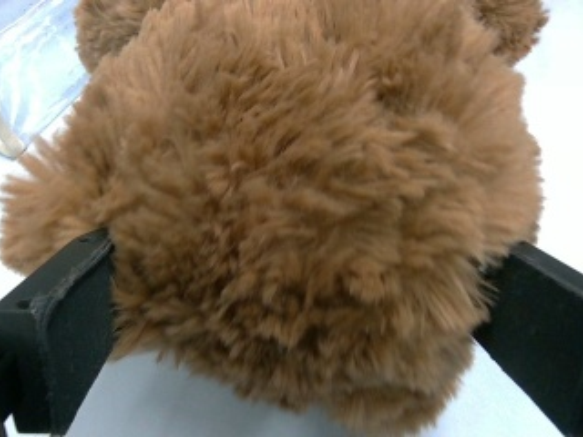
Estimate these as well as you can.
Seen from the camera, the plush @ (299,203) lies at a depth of 3 in.
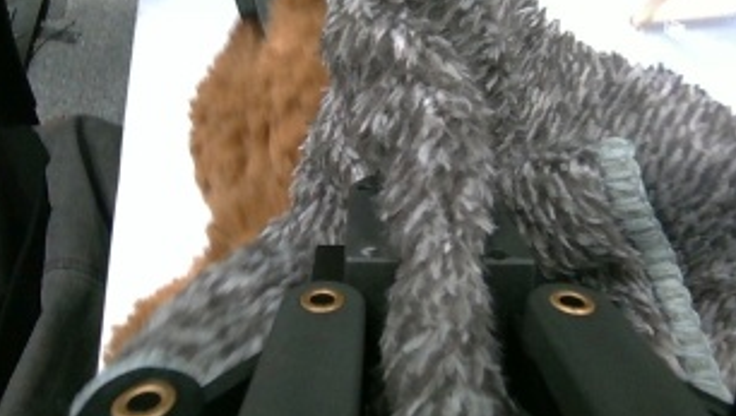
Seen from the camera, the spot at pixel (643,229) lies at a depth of 4 in.
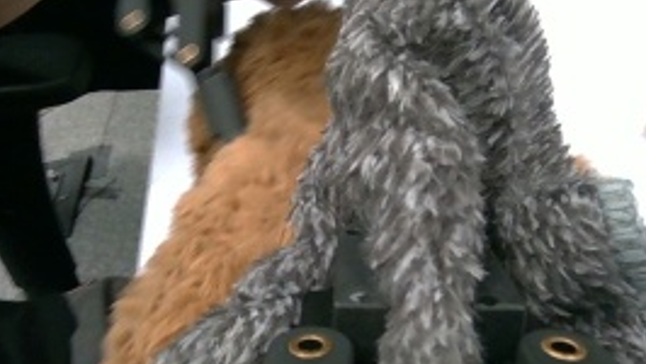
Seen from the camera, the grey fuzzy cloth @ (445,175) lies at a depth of 3 in.
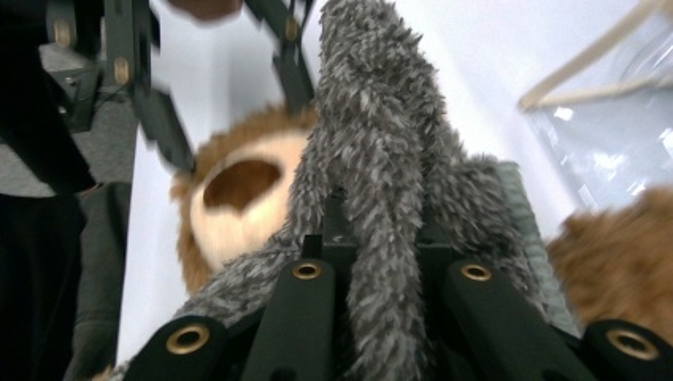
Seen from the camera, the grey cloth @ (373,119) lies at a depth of 3 in.
